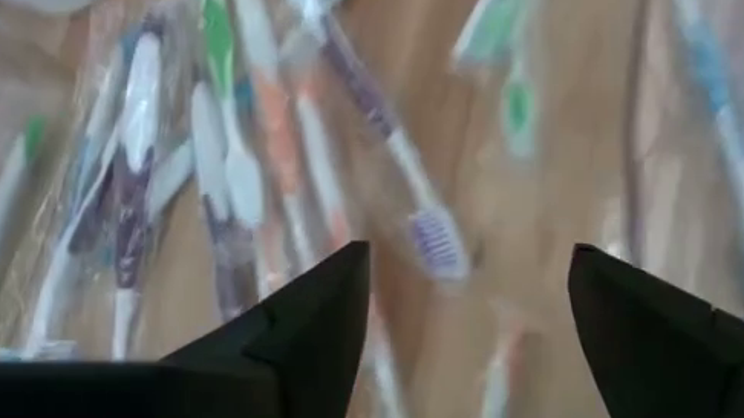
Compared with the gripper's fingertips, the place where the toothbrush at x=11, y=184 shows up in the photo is higher.
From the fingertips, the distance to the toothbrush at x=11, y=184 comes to 22.9 cm.
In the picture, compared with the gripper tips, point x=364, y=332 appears lower.
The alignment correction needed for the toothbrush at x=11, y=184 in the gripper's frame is 19.8 cm left and 2.5 cm down.
